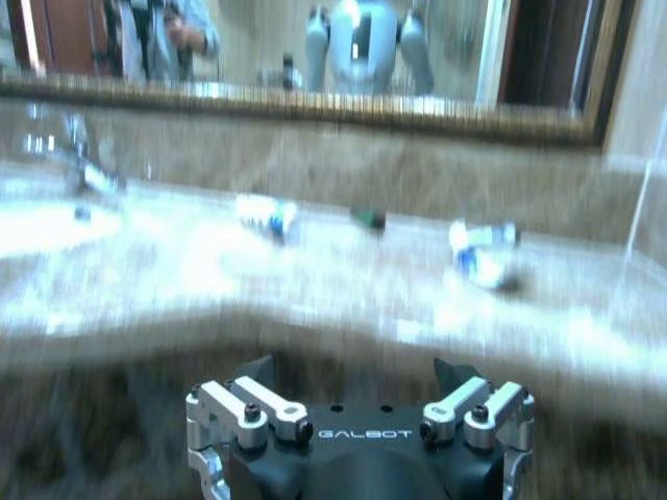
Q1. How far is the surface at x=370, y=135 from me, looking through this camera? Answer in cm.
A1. 65.8 centimeters

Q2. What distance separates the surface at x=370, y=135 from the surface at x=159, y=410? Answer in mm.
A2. 489 millimeters

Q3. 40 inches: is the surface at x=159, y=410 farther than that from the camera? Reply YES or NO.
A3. NO

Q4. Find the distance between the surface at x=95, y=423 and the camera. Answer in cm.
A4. 41.1 centimeters

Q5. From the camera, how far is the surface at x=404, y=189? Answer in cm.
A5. 65.5 centimeters

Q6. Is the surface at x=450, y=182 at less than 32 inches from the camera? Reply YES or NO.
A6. YES

